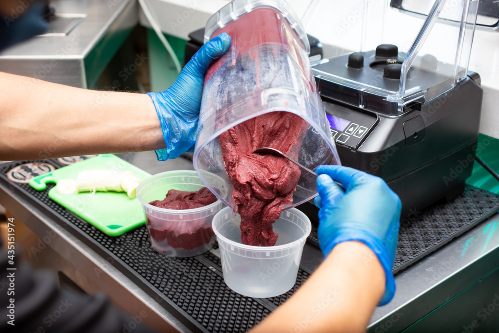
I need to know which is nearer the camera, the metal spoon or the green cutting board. metal spoon
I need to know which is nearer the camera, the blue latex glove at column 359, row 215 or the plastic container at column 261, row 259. blue latex glove
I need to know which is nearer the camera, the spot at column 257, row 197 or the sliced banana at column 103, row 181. spot at column 257, row 197
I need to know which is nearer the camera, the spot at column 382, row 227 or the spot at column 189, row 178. spot at column 382, row 227
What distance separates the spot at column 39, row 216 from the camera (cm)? 98.9
